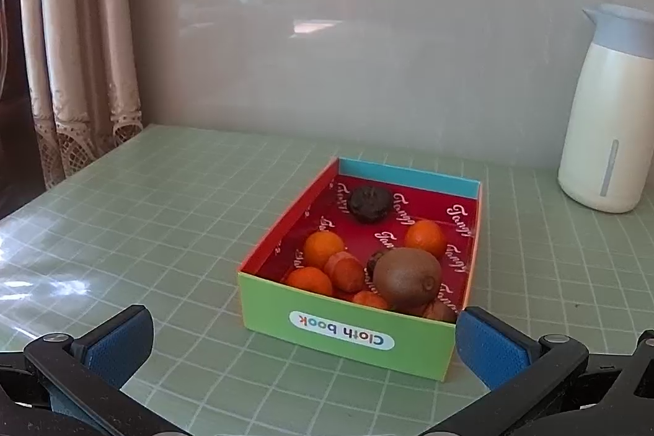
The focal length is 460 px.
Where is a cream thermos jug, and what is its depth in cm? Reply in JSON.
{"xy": [614, 118], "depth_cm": 46.5}
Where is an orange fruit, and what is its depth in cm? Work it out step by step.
Position in the image: (424, 235)
Opposite edges: (407, 229), (446, 244)
Apparent size = √((446 - 407)² + (244 - 229)²) = 42 px
True size ≈ 3.9 cm
Distance from the camera = focal length · true size / apparent size = 460 · 3.9 / 42 = 42.7 cm
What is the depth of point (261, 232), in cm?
48.2
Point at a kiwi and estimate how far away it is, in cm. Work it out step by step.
Position in the image: (407, 275)
Opposite edges: (373, 272), (440, 286)
Apparent size = √((440 - 373)² + (286 - 272)²) = 68 px
True size ≈ 5.2 cm
Distance from the camera = focal length · true size / apparent size = 460 · 5.2 / 68 = 35.2 cm
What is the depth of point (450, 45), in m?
0.619
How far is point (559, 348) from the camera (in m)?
0.086
